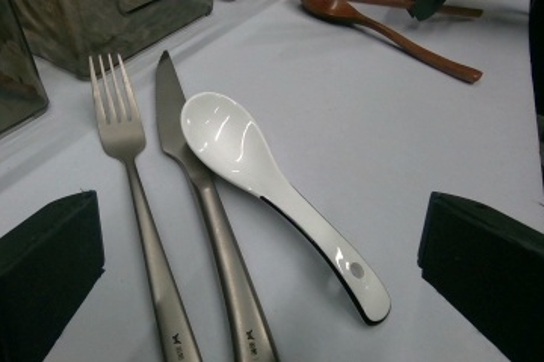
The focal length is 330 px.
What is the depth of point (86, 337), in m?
0.117
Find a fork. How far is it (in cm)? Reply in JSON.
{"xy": [121, 130], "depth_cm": 18.2}
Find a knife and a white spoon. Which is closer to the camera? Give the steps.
Knife: at (254, 347), depth ~ 11.6 cm
White spoon: at (225, 139), depth ~ 16.8 cm
Compare the depths: 11.6 < 16.8
Closer: knife
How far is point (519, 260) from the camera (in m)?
0.062
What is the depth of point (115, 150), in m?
0.175
